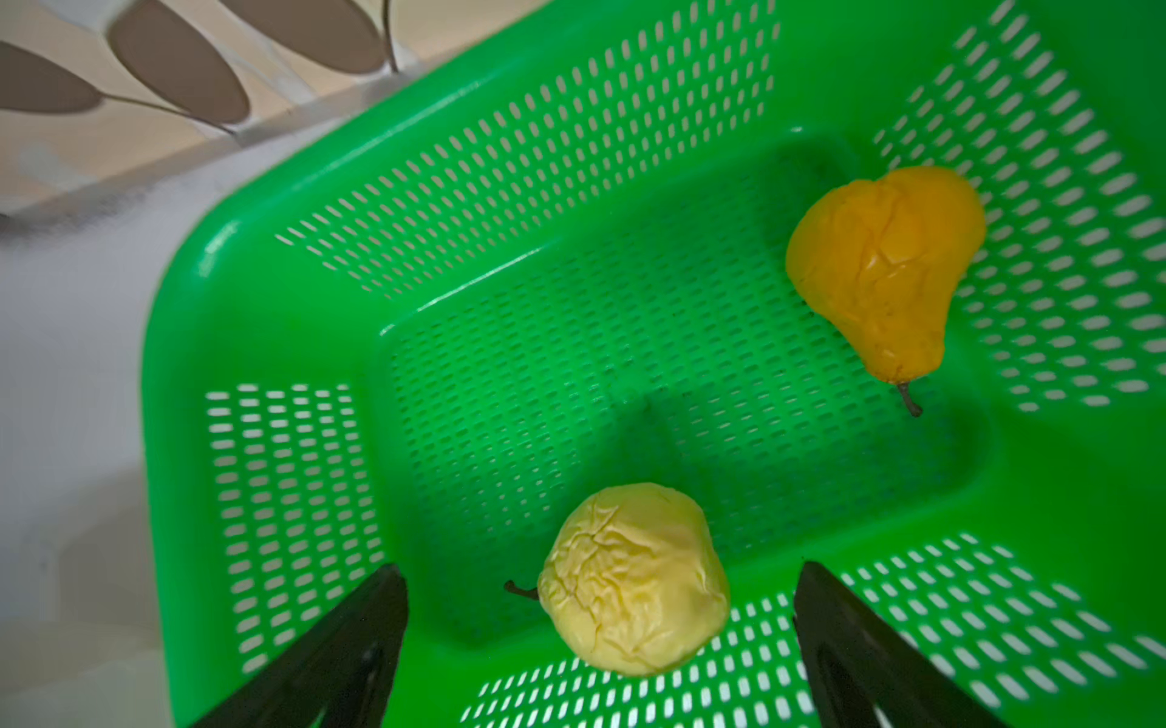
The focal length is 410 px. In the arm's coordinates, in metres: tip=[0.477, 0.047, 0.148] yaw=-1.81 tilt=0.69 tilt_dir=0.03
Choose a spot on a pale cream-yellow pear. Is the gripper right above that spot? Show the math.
Pale cream-yellow pear: at (631, 579)
Where the gripper would land: (630, 531)
Offset right in the image ≈ 0.001 m
Offset up in the image ≈ -0.015 m
Image right, in the arm's axes = (cos(yaw), sin(yaw)) = (cos(-1.81), sin(-1.81)) = (-0.237, -0.972)
Image up, in the arm's axes = (-sin(yaw), cos(yaw)) = (0.972, -0.237)
Move = offset right * image right + offset up * image up = 0.001 * (-0.237, -0.972) + (-0.015) * (0.972, -0.237) = (-0.015, 0.003) m
Target = tip + move = (0.477, 0.047) + (-0.015, 0.003) = (0.462, 0.050) m
Length of the move = sqrt((-0.015)^2 + 0.003^2) = 0.015 m
Lined up (within 0.02 m)? 0.015 < 0.02, so yes
